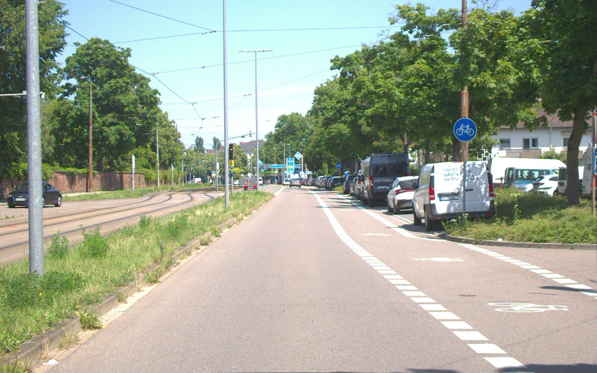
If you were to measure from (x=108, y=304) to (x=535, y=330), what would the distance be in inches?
177

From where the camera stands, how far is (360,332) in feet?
34.4

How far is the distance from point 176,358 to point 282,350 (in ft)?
3.45

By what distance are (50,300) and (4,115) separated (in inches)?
2101

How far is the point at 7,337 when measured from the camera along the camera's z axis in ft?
28.3

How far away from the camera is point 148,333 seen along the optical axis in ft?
33.8

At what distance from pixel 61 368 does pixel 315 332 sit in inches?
113

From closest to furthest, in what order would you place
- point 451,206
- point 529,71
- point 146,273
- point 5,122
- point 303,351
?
1. point 303,351
2. point 146,273
3. point 529,71
4. point 451,206
5. point 5,122

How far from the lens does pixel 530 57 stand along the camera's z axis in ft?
90.4

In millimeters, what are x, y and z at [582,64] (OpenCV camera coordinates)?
(7795, -3197, 29005)

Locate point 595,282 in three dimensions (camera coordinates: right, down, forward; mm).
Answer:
(4278, 1414, 15257)

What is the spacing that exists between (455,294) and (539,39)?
14757 millimetres

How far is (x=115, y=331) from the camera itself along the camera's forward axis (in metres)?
10.4

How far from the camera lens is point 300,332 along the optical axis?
10450mm

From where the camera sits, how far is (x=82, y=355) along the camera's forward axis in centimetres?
882

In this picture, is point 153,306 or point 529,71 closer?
point 153,306

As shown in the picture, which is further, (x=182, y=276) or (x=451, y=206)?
(x=451, y=206)

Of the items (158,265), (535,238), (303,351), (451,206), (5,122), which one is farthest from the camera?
(5,122)

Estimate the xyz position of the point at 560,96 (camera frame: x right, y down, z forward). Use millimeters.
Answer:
(6348, -2071, 25626)

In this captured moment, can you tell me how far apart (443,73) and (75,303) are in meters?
37.3

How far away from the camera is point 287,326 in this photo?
1082 centimetres

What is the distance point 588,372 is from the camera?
28.2 ft

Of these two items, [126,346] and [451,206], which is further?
[451,206]
